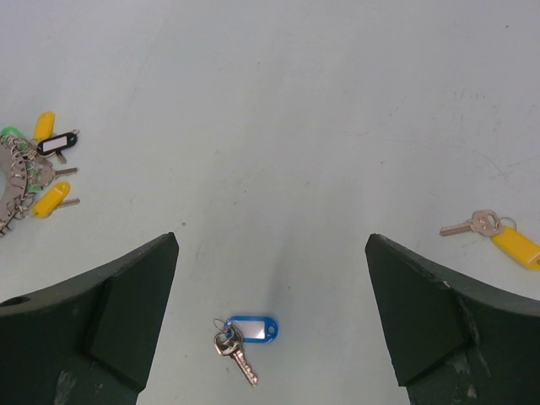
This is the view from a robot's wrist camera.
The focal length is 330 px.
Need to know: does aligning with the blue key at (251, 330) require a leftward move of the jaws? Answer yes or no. yes
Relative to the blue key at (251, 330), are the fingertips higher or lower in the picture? higher
